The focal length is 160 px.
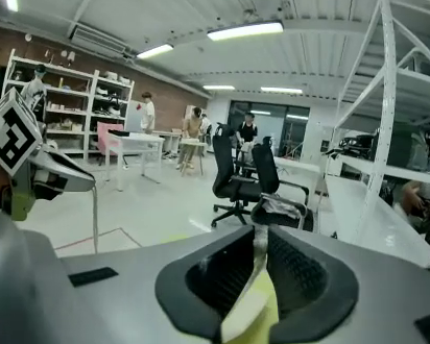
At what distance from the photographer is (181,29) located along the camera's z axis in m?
2.429

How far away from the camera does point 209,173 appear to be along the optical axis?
4.017 meters

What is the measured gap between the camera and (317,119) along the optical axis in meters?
3.700

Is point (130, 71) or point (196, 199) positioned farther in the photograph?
point (130, 71)

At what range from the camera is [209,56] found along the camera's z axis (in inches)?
135.98

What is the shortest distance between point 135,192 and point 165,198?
19.57 inches

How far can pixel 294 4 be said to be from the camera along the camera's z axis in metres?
1.160

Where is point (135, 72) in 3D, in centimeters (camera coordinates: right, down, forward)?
(-260.7, -288.0, 428.8)

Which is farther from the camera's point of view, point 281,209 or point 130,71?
point 130,71

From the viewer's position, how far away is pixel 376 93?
490mm

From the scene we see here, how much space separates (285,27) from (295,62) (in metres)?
1.378

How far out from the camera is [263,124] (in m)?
4.524

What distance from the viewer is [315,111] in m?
3.690

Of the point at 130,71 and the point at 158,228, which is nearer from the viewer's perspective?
the point at 158,228

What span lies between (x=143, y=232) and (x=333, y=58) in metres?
4.007

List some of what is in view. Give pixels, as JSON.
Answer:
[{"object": "thin pale drawstring", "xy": [259, 236]}]

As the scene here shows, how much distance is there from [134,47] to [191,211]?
4.383m

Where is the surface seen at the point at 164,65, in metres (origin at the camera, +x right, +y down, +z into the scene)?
(-1.798, -3.293, 4.494)
